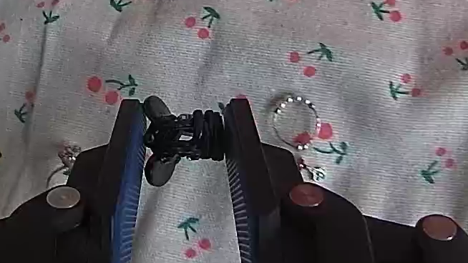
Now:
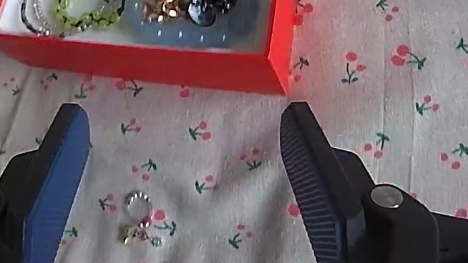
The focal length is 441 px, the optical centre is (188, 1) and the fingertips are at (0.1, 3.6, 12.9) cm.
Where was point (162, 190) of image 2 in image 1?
[335, 92]
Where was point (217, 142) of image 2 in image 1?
[412, 27]
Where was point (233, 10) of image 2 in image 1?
out of view
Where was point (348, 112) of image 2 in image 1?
out of view
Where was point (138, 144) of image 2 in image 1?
[296, 19]
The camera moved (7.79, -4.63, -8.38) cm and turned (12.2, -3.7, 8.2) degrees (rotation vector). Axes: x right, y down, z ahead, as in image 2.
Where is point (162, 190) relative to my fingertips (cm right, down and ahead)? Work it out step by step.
Match in image 1: (335, 92)
Lens distortion: noticeable, but triangulation still works here
Without the rotation = (335, 92) rotated by (-12.2, 3.7, -8.2) degrees = (398, 173)
Shift in x = 398 − 162 = 236 px
Pixels from centre = 398 − 188 = 210 px
Depth = (focal length × move right − pixels from centre × move ahead) / shift = (441 × 7.79 − 210 × (-8.38)) / 236 = (3435.39 − (-1759.8)) / 236 = 5195.19 / 236 = 22.0 cm
Right of the camera ≈ -1.4 cm
Down from the camera ≈ 10.1 cm
From the fingertips = (right, down, depth) − fingertips = (-1.4, 10.1, 22.0) − (0.1, 3.6, 12.9) = (-1.5, 6.5, 9.1) cm
Between the fingers? no
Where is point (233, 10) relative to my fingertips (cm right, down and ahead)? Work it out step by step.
Match in image 1: out of view, so can't triangulate
Depth ≈ 21.3 cm
Right of the camera = (x − centre x) × depth / focal length = (233 − 188) × 21.3 / 441 = 2.2 cm
Down from the camera = (y − centre y) × depth / focal length = (10 − 1) × 21.3 / 441 = 0.4 cm
From the fingertips = (right, down, depth) − fingertips = (2.2, 0.4, 21.3) − (0.1, 3.6, 12.9) = (2.1, -3.2, 8.4) cm
Between the fingers? no
